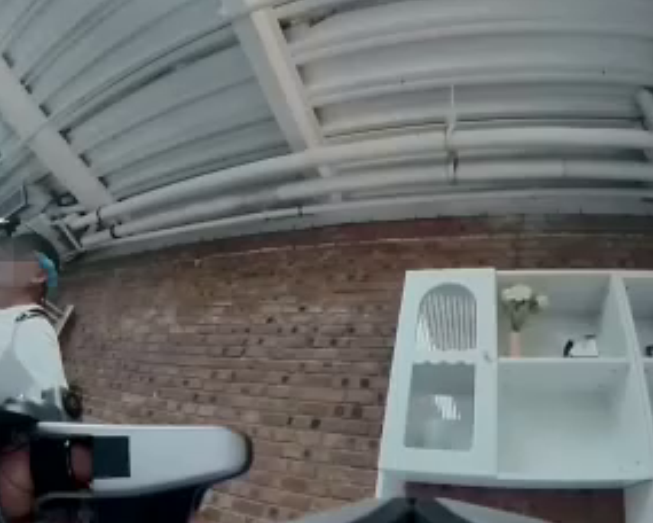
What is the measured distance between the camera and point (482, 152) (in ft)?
4.85

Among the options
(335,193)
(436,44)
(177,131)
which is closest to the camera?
(436,44)

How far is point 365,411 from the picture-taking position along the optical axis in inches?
50.16

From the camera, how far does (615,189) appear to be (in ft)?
4.08

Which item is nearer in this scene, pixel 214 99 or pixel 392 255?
pixel 392 255

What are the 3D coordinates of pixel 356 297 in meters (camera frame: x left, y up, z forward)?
(-0.139, -0.168, 1.659)

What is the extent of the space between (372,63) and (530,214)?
1.10 meters

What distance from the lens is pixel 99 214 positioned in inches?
104.51

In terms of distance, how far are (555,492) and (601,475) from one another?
27.6 centimetres

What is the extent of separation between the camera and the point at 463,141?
1.39 m

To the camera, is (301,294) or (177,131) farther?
(177,131)

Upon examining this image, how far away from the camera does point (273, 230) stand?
2276 mm

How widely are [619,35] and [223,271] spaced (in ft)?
8.07

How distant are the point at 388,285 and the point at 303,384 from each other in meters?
0.60

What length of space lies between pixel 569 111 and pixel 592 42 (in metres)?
0.36

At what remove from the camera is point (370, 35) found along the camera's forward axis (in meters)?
1.55

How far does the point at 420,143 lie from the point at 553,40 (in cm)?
78.6

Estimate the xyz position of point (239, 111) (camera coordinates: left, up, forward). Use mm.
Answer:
(544, 906, 2116)

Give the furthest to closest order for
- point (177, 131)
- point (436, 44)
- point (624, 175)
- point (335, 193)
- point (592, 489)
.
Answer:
point (177, 131) > point (335, 193) > point (436, 44) > point (624, 175) > point (592, 489)

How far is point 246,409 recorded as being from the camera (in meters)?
1.52

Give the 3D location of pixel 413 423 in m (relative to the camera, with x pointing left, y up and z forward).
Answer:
(-0.226, -0.443, 0.859)

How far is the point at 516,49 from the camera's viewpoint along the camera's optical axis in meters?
1.34

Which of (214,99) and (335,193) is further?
(214,99)
